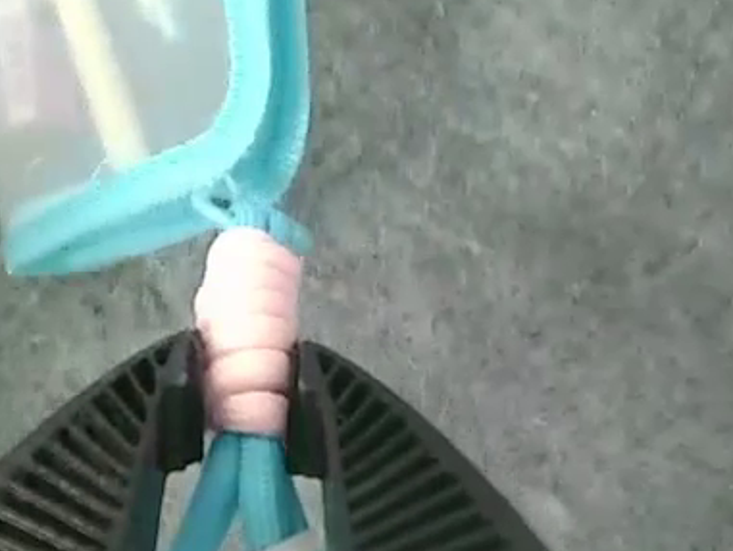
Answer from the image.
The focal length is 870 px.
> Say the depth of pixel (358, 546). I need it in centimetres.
roughly 9.4 cm
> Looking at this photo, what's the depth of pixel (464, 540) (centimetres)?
roughly 9.4 cm
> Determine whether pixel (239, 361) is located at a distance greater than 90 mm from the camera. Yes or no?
yes
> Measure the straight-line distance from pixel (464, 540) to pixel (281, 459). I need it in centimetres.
roughly 3.9 cm
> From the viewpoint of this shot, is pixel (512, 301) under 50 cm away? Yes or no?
yes
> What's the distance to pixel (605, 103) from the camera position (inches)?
roughly 11.3 in
